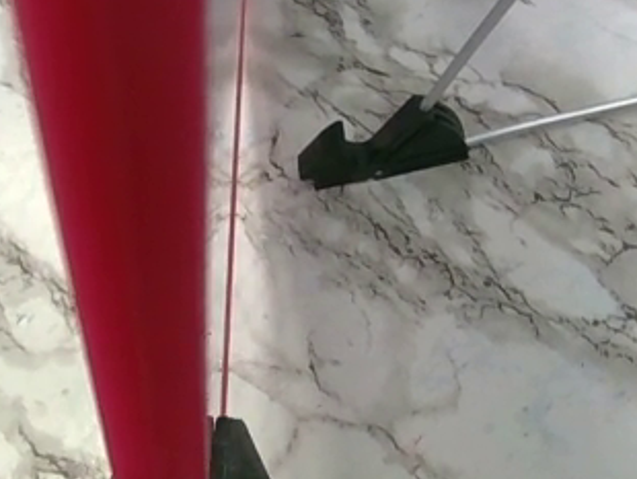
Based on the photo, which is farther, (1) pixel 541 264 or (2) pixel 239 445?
(1) pixel 541 264

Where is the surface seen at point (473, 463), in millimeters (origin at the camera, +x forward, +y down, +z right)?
(309, 86, 59)

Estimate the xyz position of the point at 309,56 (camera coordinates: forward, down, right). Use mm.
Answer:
(424, -92, -6)

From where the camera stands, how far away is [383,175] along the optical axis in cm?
37.7

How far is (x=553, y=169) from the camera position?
0.359m

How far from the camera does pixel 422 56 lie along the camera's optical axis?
15.98 inches

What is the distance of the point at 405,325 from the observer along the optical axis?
34.3cm

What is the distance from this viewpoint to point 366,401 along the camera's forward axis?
331 millimetres

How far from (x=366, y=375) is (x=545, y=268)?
8.4cm

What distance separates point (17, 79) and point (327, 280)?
24.3cm

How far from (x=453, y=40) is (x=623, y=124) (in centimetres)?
9.1

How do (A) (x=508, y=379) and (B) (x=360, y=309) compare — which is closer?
(A) (x=508, y=379)

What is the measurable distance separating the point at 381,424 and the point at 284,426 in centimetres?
4.1

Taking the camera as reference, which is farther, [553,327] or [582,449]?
[553,327]

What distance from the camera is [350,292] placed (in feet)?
1.167

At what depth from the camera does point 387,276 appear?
355 millimetres

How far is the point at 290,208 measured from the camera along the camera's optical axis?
38.5 cm

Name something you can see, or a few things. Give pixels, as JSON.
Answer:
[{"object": "wire stand", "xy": [506, 7]}]
